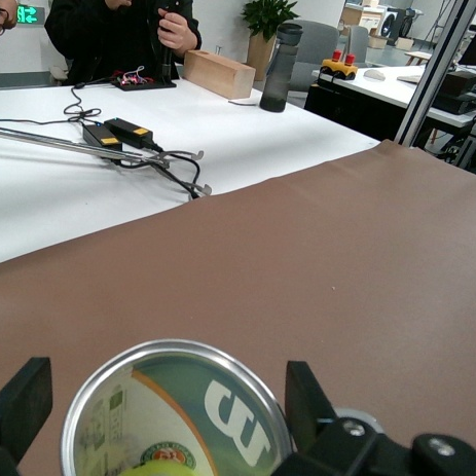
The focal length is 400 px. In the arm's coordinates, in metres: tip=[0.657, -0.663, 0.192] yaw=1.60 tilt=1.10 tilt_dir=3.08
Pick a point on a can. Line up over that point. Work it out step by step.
Can: pixel (174, 399)
Spot straight below the gripper: (168, 390)
Error right in the picture: about 0.003 m
Error up in the picture: about 0.000 m
Picture right, in the arm's axes = (cos(yaw), sin(yaw)) = (cos(1.60), sin(1.60)) = (-0.029, 1.000)
Picture up, in the arm's axes = (-sin(yaw), cos(yaw)) = (-1.000, -0.029)
Move = error right * picture right + error up * picture up = 0.003 * (-0.029, 1.000) + 0.000 * (-1.000, -0.029) = (0.000, 0.003) m
Target = tip + move = (0.657, -0.663) + (0.000, 0.003) = (0.657, -0.660) m
Distance to move = sqrt(0.000^2 + 0.003^2) = 0.003 m
Already lined up (within 0.02 m)? 0.003 < 0.02, so yes
